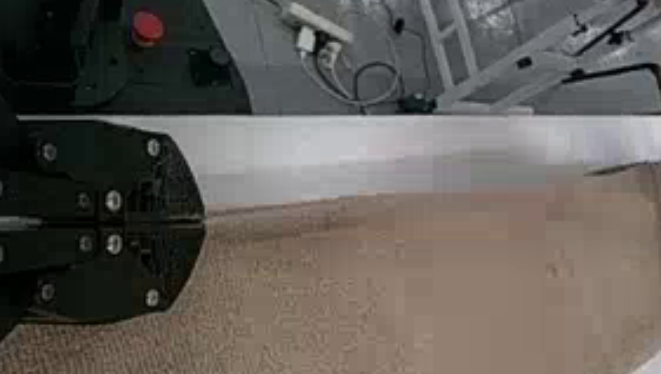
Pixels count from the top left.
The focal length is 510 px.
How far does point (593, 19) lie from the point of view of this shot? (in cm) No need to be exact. Approximately 114 cm.
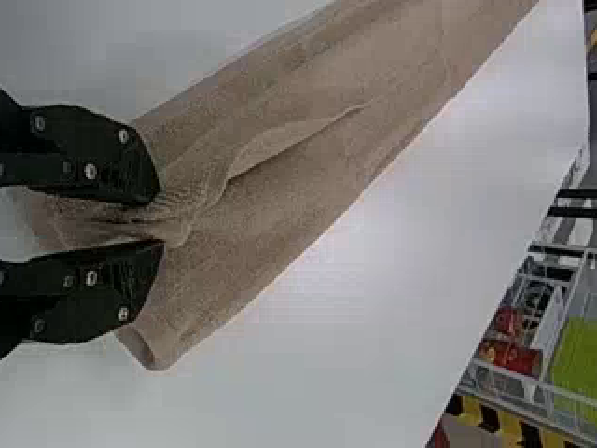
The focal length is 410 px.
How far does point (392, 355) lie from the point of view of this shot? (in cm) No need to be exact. Approximately 45 cm.
